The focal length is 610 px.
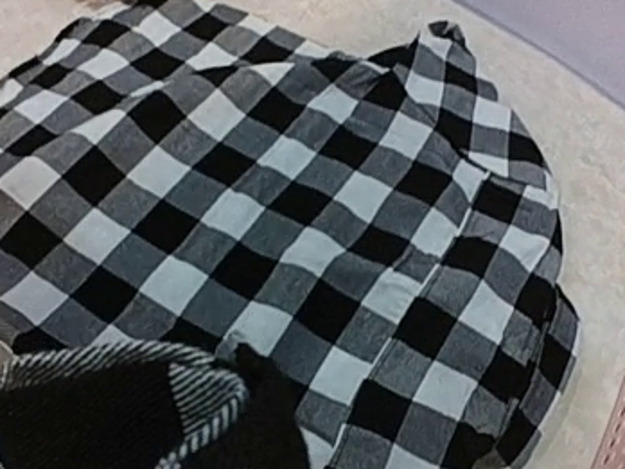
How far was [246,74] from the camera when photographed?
602mm

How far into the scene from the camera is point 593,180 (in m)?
0.59

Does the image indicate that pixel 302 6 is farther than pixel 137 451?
Yes

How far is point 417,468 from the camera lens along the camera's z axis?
41.3 cm

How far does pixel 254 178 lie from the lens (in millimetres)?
538

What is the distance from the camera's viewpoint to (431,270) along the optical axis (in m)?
0.50

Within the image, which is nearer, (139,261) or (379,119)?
(139,261)

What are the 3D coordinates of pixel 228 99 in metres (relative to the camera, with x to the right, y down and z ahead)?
(-0.081, -0.132, 0.586)

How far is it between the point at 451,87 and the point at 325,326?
0.940ft

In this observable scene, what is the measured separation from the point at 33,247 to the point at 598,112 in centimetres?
60.9

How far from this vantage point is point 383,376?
450 millimetres

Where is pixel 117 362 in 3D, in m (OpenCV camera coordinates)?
(-0.026, 0.017, 0.079)

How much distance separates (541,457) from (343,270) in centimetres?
21.9

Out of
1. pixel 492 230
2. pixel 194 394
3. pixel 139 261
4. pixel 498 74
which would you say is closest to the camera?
pixel 194 394

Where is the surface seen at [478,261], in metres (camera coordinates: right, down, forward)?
(0.139, 0.022, 0.501)

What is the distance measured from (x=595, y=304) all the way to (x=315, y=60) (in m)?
0.37

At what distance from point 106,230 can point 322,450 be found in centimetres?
24.6

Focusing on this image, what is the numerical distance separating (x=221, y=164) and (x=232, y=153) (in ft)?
0.05

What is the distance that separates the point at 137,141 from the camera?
1.752ft

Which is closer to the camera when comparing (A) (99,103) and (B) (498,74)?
(A) (99,103)

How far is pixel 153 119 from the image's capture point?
54.7 cm

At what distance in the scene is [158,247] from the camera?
488mm

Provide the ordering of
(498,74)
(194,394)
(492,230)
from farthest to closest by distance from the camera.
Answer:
(498,74) > (492,230) > (194,394)
